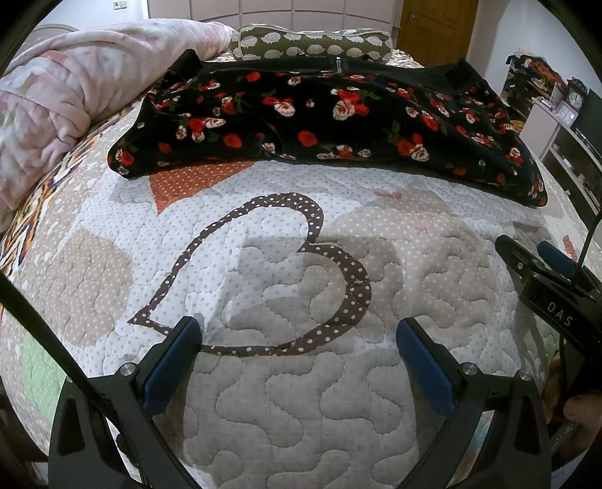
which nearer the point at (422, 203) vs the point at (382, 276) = the point at (382, 276)
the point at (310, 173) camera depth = 17 cm
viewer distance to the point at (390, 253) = 13 cm
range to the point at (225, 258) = 13 cm
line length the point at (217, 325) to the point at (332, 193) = 11 cm
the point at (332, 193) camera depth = 15 cm
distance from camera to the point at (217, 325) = 10 cm
